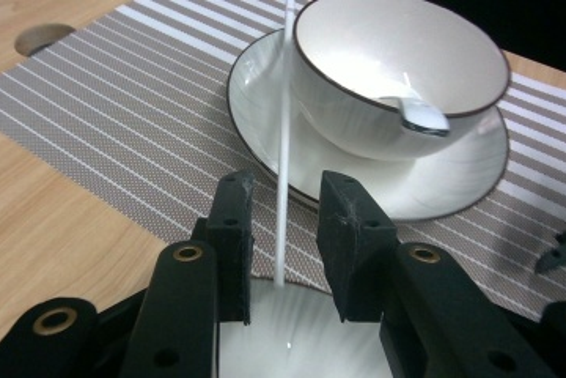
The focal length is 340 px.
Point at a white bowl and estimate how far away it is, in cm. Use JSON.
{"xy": [385, 51], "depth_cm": 22.3}
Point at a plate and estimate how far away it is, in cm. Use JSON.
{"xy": [294, 342], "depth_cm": 14.5}
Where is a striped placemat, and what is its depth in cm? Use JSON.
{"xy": [109, 104], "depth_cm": 24.3}
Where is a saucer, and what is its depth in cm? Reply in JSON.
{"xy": [425, 188], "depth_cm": 20.9}
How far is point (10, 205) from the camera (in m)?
0.193
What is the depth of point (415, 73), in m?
0.220
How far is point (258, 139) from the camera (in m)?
0.209
